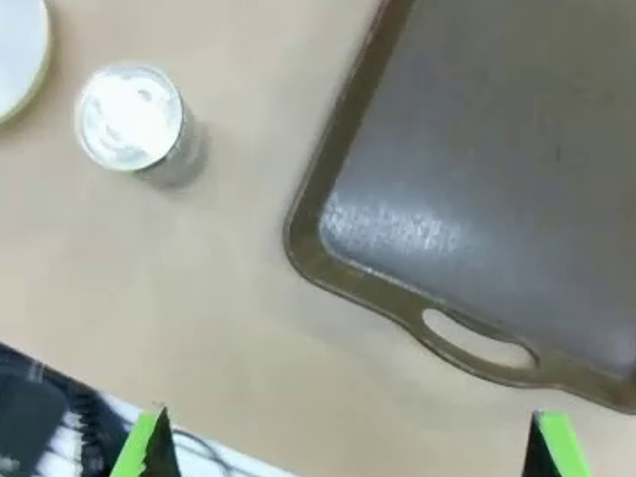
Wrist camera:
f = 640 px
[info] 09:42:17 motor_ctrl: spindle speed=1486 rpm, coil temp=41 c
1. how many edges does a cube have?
twelve edges
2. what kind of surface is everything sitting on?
it's a plain, light tan tabletop.
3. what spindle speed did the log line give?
the log gives a spindle speed of 1486 rpm.
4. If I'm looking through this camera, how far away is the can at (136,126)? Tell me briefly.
About 29.5 cm.
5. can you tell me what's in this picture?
it's a view from above of a tan table with a big dark brown tray, a silvery can, part of a round pale object in the corner, and two green-tipped gripper fingers at the bottom edge.
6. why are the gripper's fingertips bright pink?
they're actually bright green, not pink.
